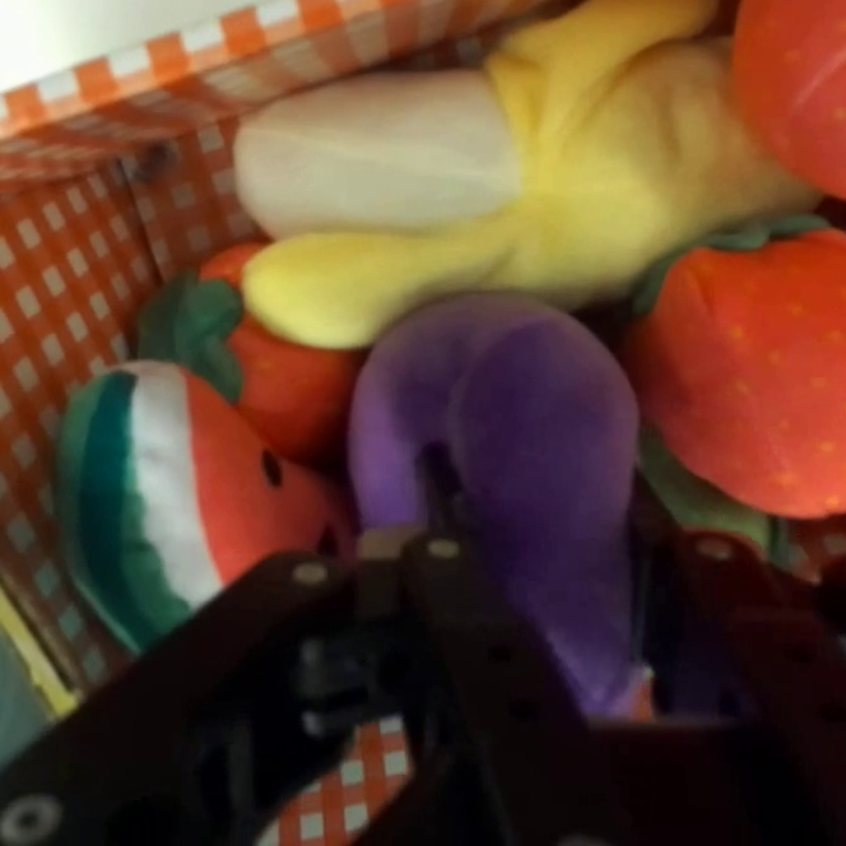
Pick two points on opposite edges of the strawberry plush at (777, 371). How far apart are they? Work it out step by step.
Physical span: about 5.7 cm
Opposite edges: (729, 251), (835, 513)
Apparent span = sqrt((835 - 729)^2 + (513 - 251)^2) = 283 px
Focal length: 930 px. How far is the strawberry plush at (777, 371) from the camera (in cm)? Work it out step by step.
Distance = focal length * physical span / apparent span = 930 * 5.7 / 283 = 18.7 cm
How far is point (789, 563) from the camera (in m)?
0.21
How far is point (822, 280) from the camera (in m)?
0.18
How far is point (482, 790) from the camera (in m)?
0.08
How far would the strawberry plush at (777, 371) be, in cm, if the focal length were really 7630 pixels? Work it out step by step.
Distance = focal length * physical span / apparent span = 7630 * 5.7 / 283 = 153.7 cm
